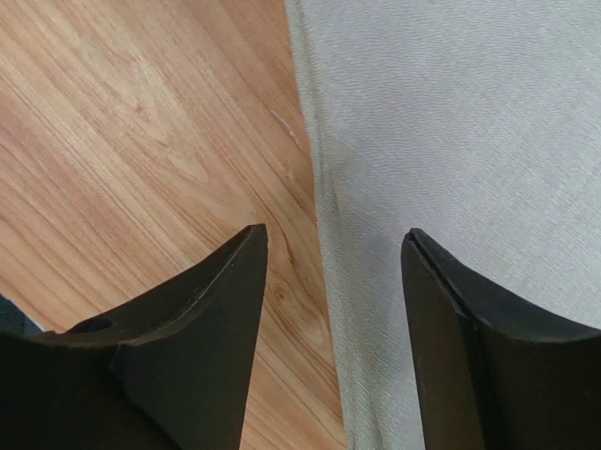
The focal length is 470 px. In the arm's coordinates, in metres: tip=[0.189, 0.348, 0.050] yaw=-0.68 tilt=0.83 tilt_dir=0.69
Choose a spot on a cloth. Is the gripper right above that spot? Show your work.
Cloth: pixel (553, 69)
Where the gripper would land: (313, 222)
Error right in the picture ≈ 0.103 m
Error up in the picture ≈ 0.062 m
Picture right, in the arm's axes = (cos(yaw), sin(yaw)) = (cos(-0.68), sin(-0.68)) = (0.778, -0.629)
Picture up, in the arm's axes = (-sin(yaw), cos(yaw)) = (0.629, 0.778)
Move = error right × picture right + error up × picture up = 0.103 × (0.778, -0.629) + 0.062 × (0.629, 0.778) = (0.119, -0.017) m
Goal = tip + move = (0.189, 0.348) + (0.119, -0.017) = (0.308, 0.331) m
Length of the move = √(0.119² + (-0.017)²) = 0.120 m
Lined up (within 0.02 m)? 0.120 ≥ 0.02, so no
